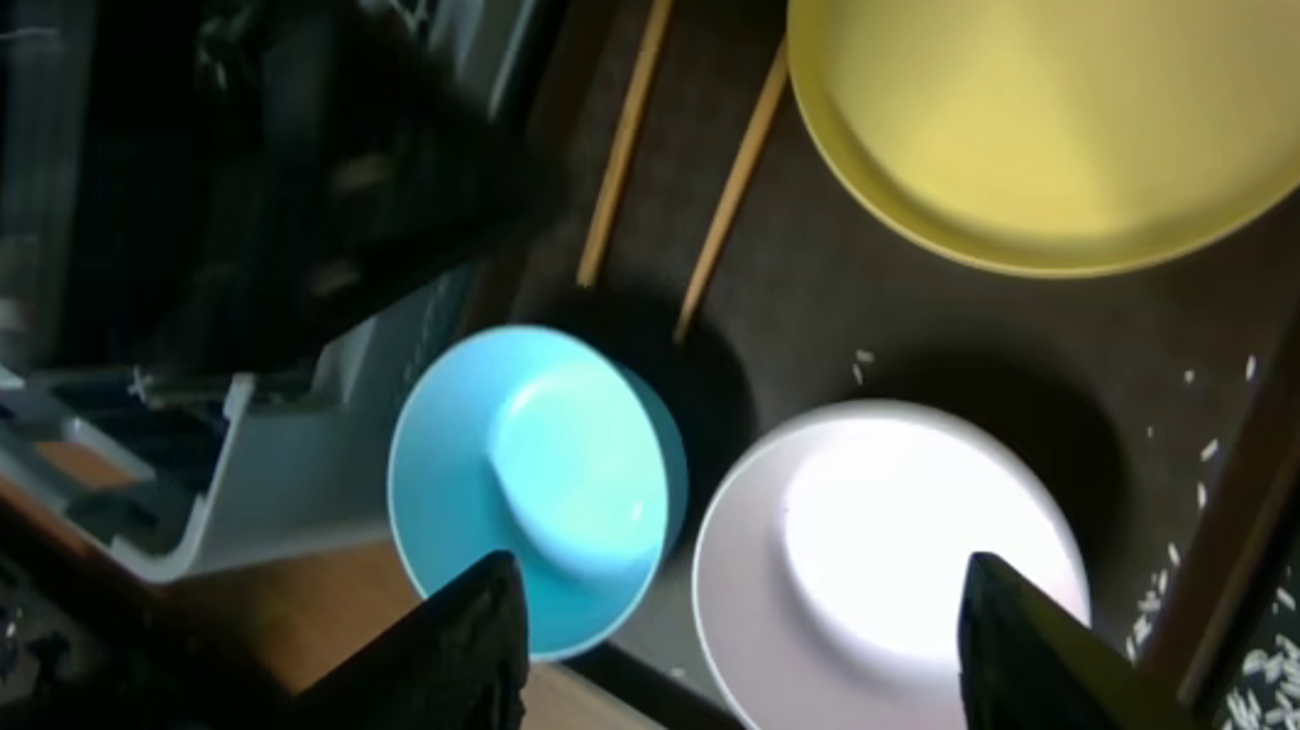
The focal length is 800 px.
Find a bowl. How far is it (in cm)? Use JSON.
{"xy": [536, 460], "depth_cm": 33.6}
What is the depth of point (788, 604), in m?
0.282
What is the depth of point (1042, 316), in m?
0.272
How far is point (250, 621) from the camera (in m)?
0.393
